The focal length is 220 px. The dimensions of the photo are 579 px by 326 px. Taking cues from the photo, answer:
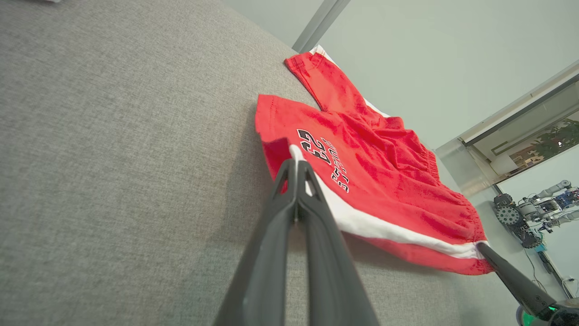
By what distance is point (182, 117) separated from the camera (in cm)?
15.3

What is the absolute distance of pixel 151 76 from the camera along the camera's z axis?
154 mm

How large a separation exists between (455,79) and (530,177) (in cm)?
331.1

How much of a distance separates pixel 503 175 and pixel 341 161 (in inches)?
188.57

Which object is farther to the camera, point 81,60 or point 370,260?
point 370,260

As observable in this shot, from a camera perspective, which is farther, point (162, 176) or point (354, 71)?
point (354, 71)

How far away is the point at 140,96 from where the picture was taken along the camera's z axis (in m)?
0.142

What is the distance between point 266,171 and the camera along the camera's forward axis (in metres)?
0.173

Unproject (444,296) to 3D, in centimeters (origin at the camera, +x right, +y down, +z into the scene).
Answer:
(17.7, 16.0, 24.3)

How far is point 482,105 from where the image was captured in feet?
3.138

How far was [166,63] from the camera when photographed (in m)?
0.169

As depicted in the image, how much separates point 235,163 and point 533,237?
352.0cm

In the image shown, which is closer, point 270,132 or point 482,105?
point 270,132

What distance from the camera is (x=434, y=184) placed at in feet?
0.964

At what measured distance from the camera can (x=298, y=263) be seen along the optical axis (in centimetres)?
15.1

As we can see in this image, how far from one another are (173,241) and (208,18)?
0.818ft

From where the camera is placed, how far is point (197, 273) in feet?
0.377

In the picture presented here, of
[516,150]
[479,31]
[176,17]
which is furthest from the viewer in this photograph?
[516,150]

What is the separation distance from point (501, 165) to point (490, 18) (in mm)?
4161

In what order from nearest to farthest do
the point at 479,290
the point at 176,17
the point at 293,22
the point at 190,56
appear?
1. the point at 190,56
2. the point at 176,17
3. the point at 479,290
4. the point at 293,22

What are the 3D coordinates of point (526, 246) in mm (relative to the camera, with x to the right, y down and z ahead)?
(2648, 1010, 2309)

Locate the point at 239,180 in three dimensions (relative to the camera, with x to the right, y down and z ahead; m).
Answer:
(-0.035, 0.017, 0.154)

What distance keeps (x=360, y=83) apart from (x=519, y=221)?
2.740 m
